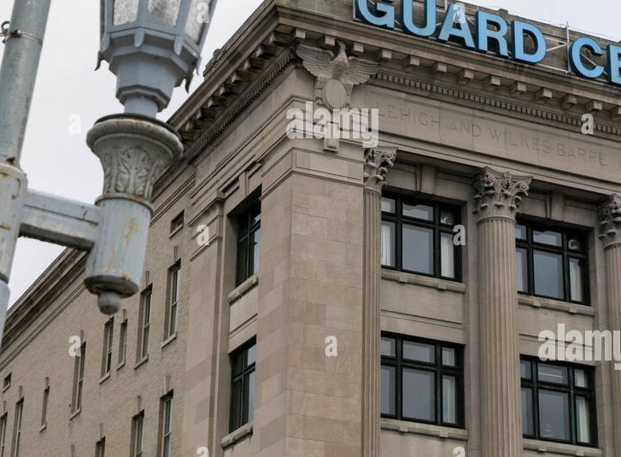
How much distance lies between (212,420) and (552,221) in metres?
11.0

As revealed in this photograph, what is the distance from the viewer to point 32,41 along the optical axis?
698 centimetres

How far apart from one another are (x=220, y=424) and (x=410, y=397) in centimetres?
512

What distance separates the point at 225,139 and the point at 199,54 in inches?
1230

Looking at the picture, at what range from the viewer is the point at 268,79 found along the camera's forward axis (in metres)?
35.9

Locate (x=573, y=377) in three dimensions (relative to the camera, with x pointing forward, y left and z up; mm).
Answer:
(36624, -7202, -4088)

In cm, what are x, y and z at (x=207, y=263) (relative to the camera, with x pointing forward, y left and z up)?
(3792, 293, -99)

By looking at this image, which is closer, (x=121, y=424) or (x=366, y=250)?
(x=366, y=250)

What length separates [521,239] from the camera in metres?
37.4

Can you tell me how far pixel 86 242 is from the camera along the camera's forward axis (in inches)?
275

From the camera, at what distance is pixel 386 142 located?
3534cm

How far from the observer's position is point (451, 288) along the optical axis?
35.7 metres

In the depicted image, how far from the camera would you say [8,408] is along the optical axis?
5598 centimetres

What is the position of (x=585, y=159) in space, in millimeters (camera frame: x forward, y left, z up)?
(37764, -7824, 1965)

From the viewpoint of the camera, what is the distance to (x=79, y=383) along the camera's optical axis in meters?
47.7

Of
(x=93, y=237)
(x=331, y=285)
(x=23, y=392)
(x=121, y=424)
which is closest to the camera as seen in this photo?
(x=93, y=237)

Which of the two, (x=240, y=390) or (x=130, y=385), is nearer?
(x=240, y=390)

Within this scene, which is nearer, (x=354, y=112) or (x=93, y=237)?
(x=93, y=237)

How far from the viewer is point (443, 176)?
3670 centimetres

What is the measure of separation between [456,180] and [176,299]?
960 cm

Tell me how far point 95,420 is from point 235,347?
10680mm

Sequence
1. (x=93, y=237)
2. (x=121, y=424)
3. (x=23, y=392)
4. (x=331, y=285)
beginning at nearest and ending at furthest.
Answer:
(x=93, y=237) → (x=331, y=285) → (x=121, y=424) → (x=23, y=392)

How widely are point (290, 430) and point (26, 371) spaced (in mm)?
25452
